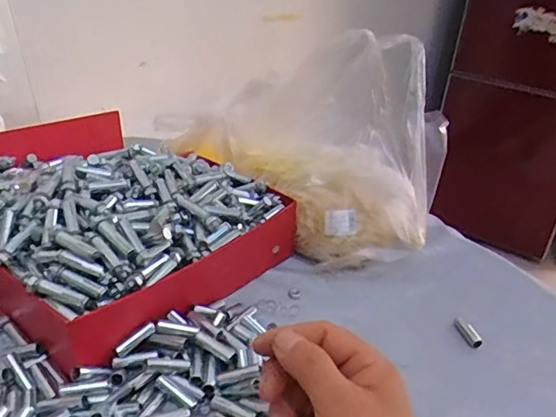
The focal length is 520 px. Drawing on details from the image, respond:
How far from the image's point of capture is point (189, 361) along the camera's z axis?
458 mm

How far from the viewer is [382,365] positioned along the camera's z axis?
0.312 meters

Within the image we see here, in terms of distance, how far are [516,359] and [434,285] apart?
117 mm

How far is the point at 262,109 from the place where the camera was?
69.4 centimetres

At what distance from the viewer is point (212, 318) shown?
0.498m

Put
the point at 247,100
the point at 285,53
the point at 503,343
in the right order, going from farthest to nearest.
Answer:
the point at 285,53, the point at 247,100, the point at 503,343

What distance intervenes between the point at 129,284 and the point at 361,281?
0.271 metres

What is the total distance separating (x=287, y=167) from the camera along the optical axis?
2.176 ft

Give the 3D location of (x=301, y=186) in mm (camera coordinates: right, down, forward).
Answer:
(28, -25, 613)

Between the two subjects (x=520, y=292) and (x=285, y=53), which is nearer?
(x=520, y=292)

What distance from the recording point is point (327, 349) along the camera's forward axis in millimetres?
314

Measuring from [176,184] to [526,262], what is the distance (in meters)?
1.850

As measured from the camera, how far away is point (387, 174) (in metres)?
0.616

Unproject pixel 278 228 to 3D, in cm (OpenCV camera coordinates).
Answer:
(0.0, 2.2, 59.1)

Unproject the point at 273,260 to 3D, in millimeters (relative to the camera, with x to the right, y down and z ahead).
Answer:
(-5, 62, 614)

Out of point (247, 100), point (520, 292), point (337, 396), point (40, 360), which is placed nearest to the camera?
point (337, 396)

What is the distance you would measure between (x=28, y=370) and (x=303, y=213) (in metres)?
0.321

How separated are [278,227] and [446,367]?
22.8 cm

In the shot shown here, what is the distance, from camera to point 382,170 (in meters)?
0.619

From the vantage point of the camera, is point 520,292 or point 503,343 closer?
point 503,343

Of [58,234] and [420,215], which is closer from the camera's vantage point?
[58,234]

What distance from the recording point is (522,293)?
62.1 centimetres

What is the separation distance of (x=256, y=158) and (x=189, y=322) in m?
0.275
